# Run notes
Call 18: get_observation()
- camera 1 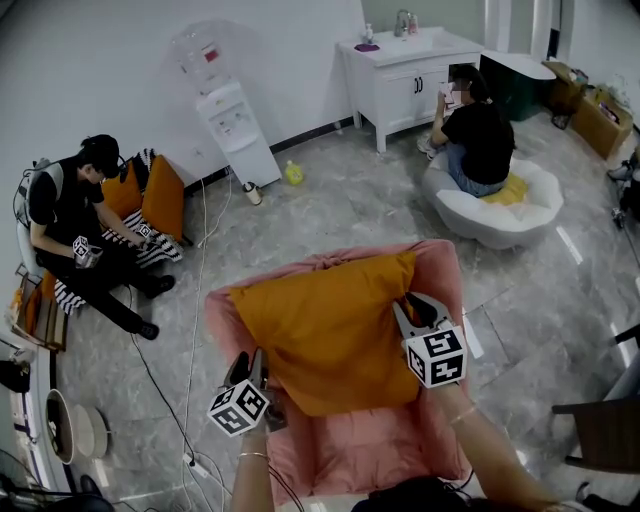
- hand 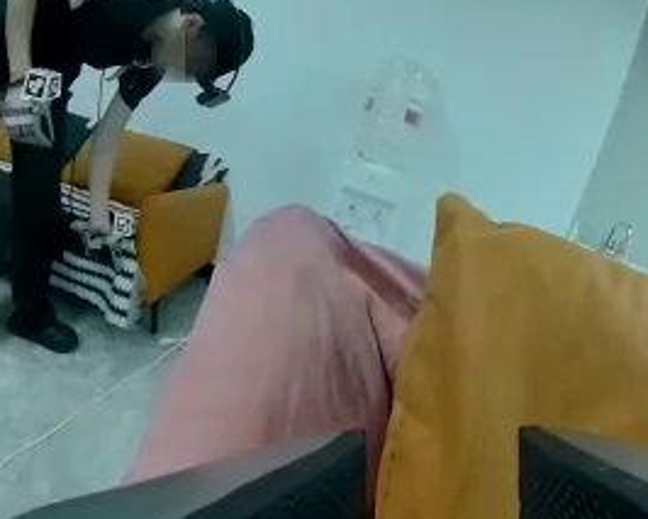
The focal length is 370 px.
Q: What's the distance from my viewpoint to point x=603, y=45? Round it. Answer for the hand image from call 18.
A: 1.6 m
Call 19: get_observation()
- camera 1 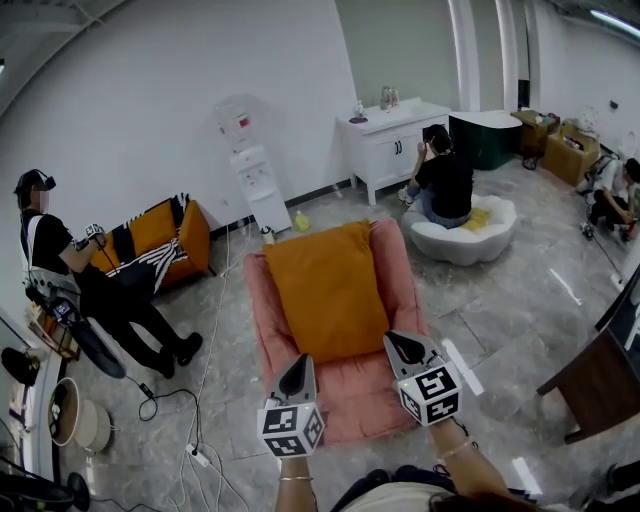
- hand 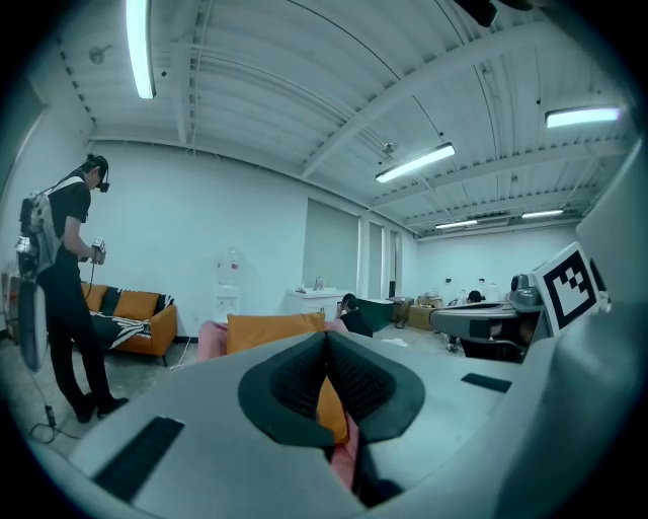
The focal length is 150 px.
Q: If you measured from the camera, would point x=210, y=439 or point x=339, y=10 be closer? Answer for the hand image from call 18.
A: Point x=210, y=439
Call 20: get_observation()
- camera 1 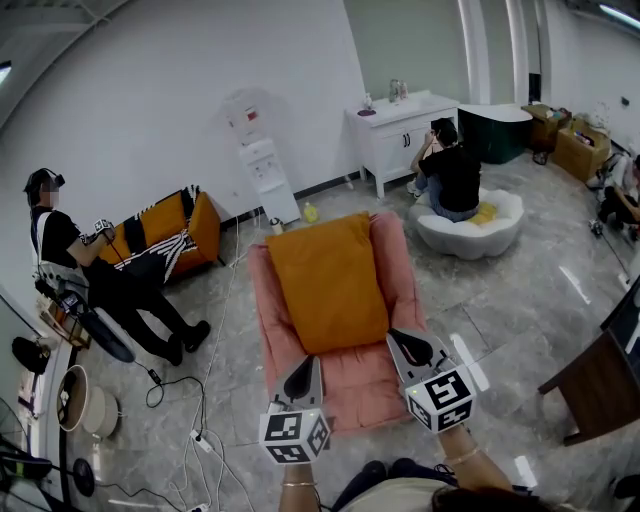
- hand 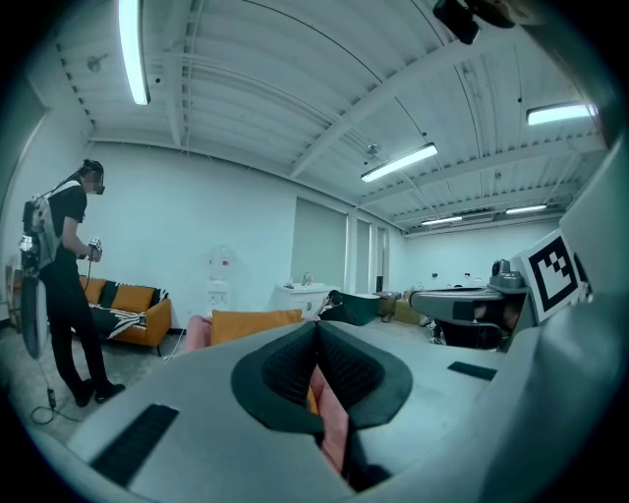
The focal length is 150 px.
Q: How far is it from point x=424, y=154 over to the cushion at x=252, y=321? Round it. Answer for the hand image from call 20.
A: 2.5 m
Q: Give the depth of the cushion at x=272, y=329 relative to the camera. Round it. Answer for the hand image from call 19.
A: 0.5 m
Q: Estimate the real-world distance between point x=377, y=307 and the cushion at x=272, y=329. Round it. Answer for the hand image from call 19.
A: 2.9 m
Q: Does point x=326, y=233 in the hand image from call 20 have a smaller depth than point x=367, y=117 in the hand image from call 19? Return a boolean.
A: False
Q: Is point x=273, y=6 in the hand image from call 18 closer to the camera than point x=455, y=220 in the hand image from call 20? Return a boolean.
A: True
